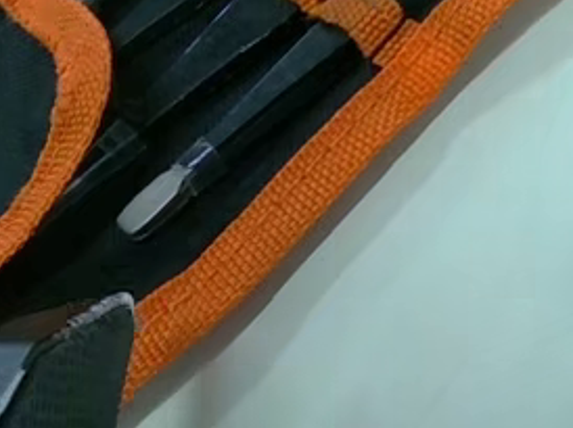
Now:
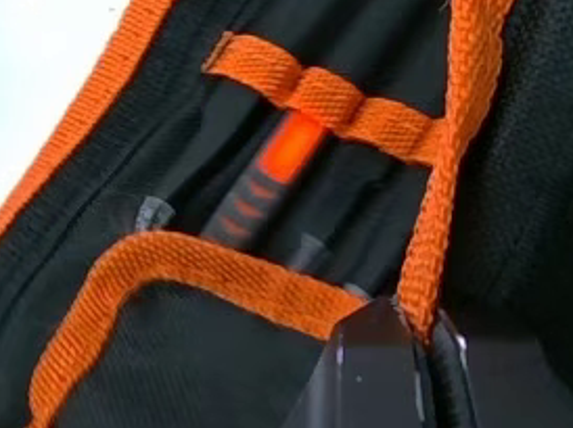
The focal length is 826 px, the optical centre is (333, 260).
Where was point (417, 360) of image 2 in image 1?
on the gripper
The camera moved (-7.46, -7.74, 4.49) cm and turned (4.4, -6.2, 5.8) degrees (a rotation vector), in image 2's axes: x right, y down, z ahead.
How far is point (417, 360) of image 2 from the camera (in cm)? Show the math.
Match in image 1: it moves with the camera, so can't triangulate
Estimated depth ≈ 7.8 cm
